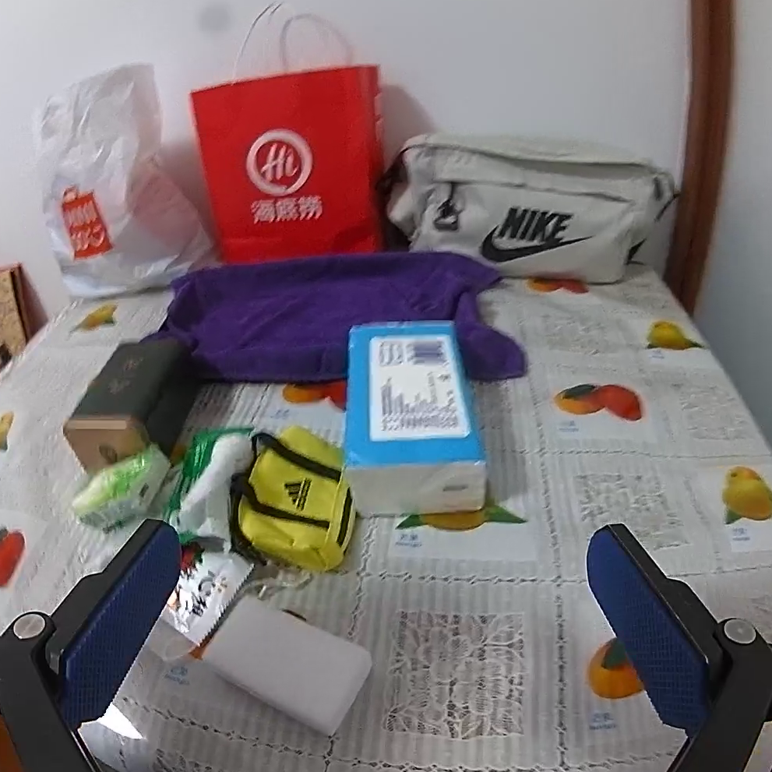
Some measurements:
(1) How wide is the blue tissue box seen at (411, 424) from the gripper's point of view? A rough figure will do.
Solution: Roughly 0.09 m.
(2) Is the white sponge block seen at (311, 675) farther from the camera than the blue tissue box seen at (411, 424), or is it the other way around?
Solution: That's the blue tissue box.
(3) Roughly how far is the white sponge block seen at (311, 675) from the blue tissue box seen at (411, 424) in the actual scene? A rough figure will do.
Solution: Estimated: 0.17 m.
